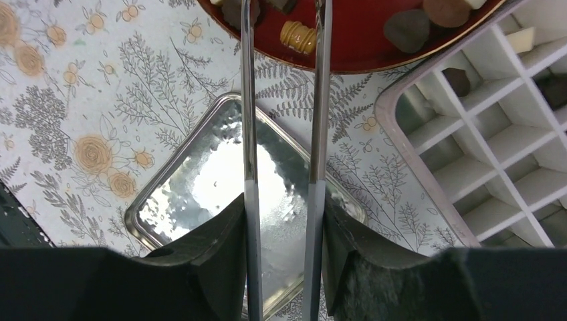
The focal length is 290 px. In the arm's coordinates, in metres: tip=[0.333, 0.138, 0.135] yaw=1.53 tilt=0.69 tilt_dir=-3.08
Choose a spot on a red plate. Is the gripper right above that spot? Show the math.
Red plate: at (363, 51)
Spot straight below the gripper: (297, 158)
Offset right in the picture ≈ 0.056 m
Offset up in the picture ≈ 0.093 m
Picture right, in the arm's axes = (cos(yaw), sin(yaw)) = (cos(1.53), sin(1.53)) = (0.041, 0.999)
Picture up, in the arm's axes = (-sin(yaw), cos(yaw)) = (-0.999, 0.041)
Move = offset right × picture right + offset up × picture up = 0.056 × (0.041, 0.999) + 0.093 × (-0.999, 0.041) = (-0.091, 0.060) m
New position = tip + move = (0.333, 0.138) + (-0.091, 0.060) = (0.242, 0.198) m
Distance to move = √((-0.091)² + 0.060²) = 0.109 m
Lined up (within 0.02 m)? 0.109 ≥ 0.02, so no
